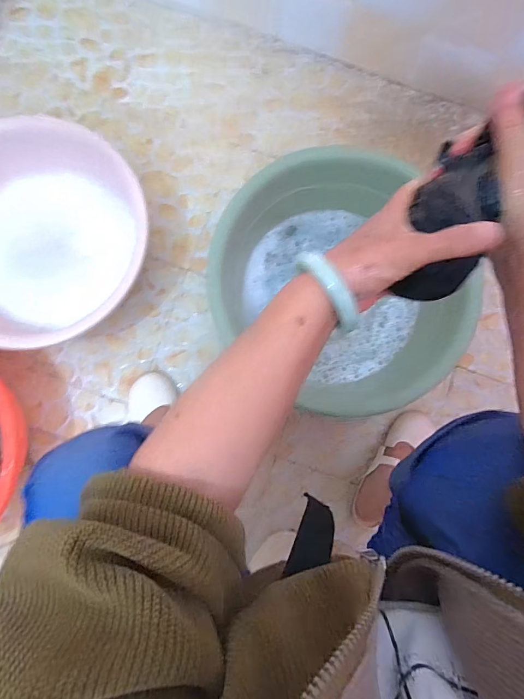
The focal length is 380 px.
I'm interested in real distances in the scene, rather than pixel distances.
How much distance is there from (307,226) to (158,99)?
1.428 feet

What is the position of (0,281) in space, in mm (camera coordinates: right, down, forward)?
(-502, -131, 730)

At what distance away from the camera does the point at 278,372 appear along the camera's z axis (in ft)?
0.905

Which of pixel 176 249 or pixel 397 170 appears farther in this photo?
pixel 176 249

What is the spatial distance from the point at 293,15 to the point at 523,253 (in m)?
0.818

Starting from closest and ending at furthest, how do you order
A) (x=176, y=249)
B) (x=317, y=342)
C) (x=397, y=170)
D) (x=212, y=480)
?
(x=212, y=480), (x=317, y=342), (x=397, y=170), (x=176, y=249)

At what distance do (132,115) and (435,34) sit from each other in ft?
2.117

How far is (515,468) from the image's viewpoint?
328mm

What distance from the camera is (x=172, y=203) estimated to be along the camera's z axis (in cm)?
81.3

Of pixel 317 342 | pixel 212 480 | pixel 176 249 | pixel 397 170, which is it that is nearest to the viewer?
pixel 212 480

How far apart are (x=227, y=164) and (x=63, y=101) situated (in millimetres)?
385

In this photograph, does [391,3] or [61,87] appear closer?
[391,3]

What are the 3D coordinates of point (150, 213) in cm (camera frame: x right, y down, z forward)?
(-23.6, -28.9, 80.7)

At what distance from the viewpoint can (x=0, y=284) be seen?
0.731 meters

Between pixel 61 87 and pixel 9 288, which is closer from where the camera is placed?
pixel 9 288

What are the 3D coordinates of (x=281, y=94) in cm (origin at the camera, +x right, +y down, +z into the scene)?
(4.5, -56.9, 84.9)

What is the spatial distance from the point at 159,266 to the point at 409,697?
76.2cm

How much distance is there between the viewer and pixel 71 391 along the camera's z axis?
771 millimetres

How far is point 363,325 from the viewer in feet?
2.492

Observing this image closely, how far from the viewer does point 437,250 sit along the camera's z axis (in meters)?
0.272

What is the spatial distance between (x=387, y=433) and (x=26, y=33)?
1.159 meters

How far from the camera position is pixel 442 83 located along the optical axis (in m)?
0.841

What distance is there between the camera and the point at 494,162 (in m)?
0.308
